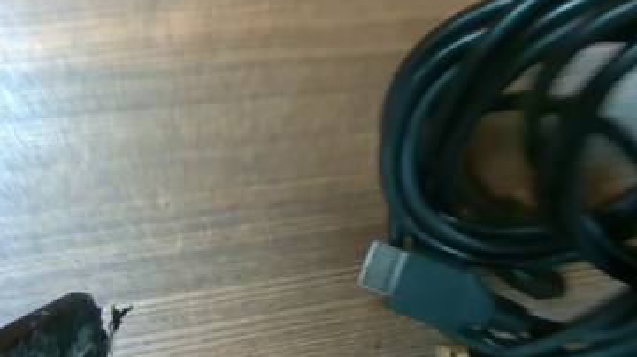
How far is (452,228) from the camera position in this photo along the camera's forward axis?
18.1 cm

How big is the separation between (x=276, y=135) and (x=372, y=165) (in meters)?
0.037

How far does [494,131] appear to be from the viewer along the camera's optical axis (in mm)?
218

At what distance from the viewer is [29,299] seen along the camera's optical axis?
20.9 cm

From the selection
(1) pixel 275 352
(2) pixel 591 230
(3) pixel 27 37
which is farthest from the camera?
(1) pixel 275 352

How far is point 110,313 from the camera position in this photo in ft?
0.696

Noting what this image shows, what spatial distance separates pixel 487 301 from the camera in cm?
17.3

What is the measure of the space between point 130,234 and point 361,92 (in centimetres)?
9.6

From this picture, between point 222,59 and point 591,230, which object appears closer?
point 591,230

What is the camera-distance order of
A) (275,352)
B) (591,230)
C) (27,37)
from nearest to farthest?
(591,230) → (27,37) → (275,352)

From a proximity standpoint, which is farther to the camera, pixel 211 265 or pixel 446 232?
pixel 211 265

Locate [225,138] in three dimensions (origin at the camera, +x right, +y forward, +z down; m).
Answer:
(-0.032, 0.209, -0.015)

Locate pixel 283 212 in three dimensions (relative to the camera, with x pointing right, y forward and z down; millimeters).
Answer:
(-12, 214, 12)

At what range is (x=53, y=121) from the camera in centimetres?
20.3

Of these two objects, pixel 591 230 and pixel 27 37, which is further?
pixel 27 37

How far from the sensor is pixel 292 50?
20.8cm

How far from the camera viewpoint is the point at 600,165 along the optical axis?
0.224 metres

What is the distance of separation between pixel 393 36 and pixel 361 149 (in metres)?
0.044

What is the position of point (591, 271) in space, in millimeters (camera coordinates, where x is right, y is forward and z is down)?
(113, 229, 39)

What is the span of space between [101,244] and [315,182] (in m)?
0.076

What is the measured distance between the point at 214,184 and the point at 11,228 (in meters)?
0.068

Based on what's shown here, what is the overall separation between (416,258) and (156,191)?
0.316 ft

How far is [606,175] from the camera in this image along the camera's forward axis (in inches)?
8.83
